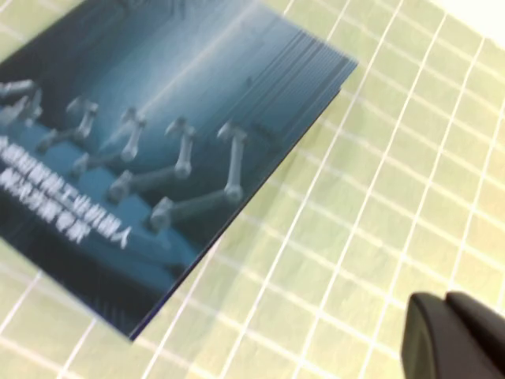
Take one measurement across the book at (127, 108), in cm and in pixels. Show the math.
Actual size ≈ 21.1 cm
Opposite edges: (39, 35), (245, 205)
Size in pixels = √((245 - 39)² + (205 - 35)²) = 267 px
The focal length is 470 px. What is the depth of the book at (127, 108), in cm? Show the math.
Distance from the camera = focal length · actual size / size in pixels = 470 · 21.1 / 267 = 37.1 cm
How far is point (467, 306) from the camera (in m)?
0.096
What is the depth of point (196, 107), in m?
0.387
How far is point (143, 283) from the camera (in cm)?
32.2
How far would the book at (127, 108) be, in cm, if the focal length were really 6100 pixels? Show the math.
Distance from the camera = focal length · actual size / size in pixels = 6100 · 21.1 / 267 = 482.1 cm
